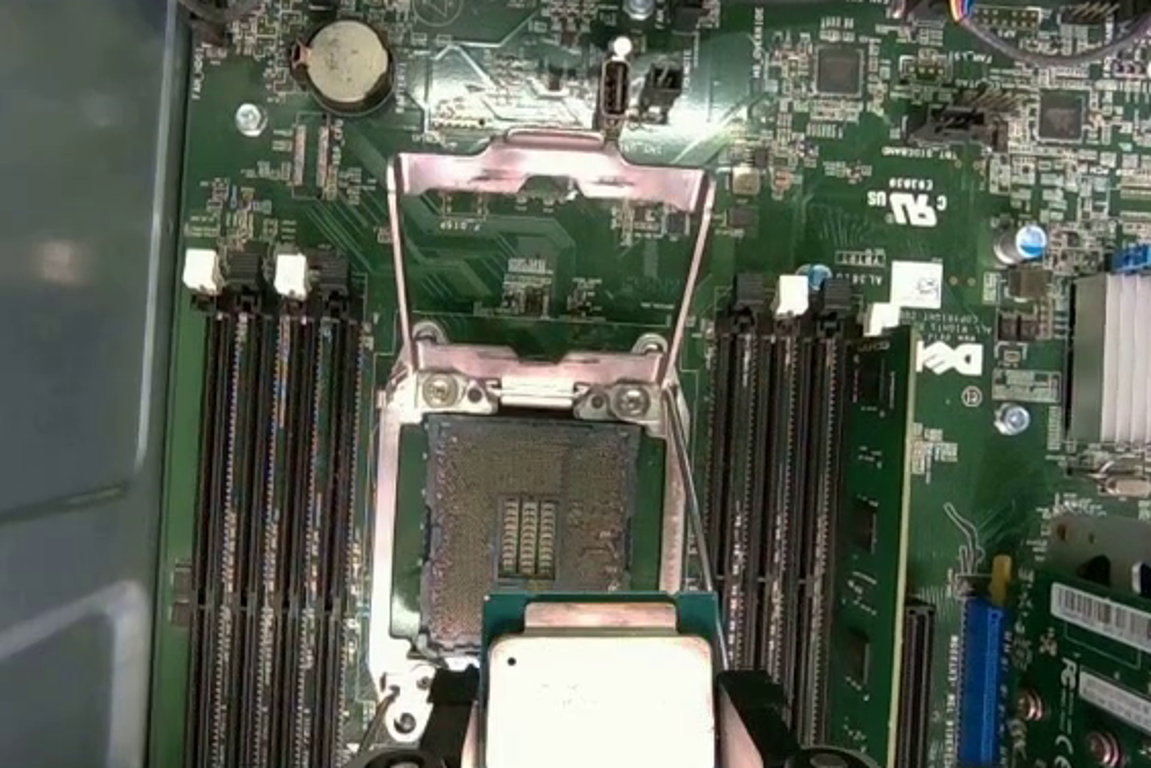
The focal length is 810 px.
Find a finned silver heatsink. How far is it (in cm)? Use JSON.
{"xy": [1137, 348], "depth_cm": 19.3}
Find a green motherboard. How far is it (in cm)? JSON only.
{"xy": [880, 158], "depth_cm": 20.3}
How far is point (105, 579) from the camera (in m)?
0.179
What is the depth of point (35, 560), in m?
0.153
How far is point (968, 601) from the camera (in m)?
0.201
